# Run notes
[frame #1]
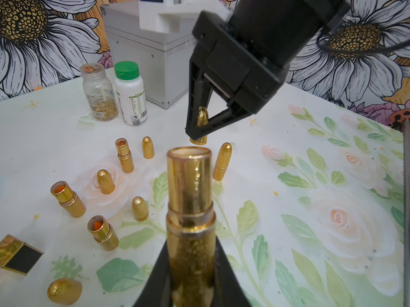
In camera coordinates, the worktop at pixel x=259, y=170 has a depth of 0.325 meters.
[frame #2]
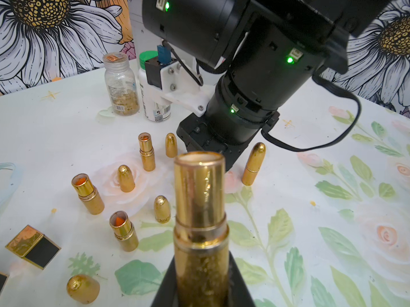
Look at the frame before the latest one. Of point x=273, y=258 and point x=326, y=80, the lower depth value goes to point x=273, y=258.
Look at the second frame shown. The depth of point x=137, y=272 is 0.209 meters.
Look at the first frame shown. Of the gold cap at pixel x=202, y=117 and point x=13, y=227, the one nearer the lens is the gold cap at pixel x=202, y=117.
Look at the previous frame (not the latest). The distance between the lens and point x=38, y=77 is 0.408 meters.
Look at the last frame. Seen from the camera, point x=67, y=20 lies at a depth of 0.428 meters.
